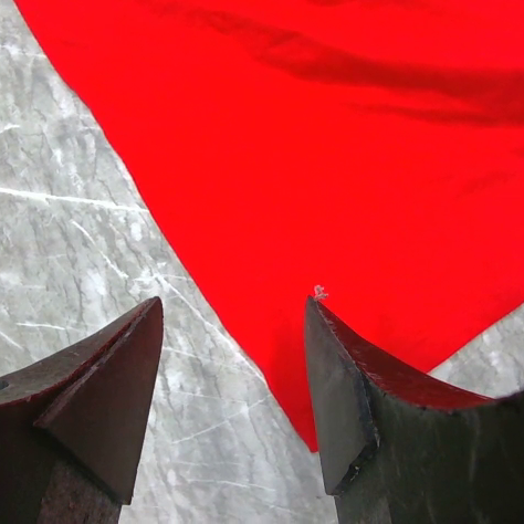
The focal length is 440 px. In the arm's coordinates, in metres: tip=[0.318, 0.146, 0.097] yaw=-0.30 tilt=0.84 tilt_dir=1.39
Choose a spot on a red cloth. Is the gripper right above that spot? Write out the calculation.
Red cloth: at (384, 148)
Spot straight below the gripper: (259, 283)
Error right in the image ≈ 0.064 m
Error up in the image ≈ 0.070 m
Image right, in the arm's axes = (cos(yaw), sin(yaw)) = (cos(-0.30), sin(-0.30)) = (0.955, -0.296)
Image up, in the arm's axes = (-sin(yaw), cos(yaw)) = (0.296, 0.955)
Move = error right × image right + error up × image up = 0.064 × (0.955, -0.296) + 0.070 × (0.296, 0.955) = (0.082, 0.048) m
New position = tip + move = (0.318, 0.146) + (0.082, 0.048) = (0.400, 0.194) m
Length of the move = √(0.082² + 0.048²) = 0.095 m
Lined up (within 0.02 m)? 0.095 ≥ 0.02, so no
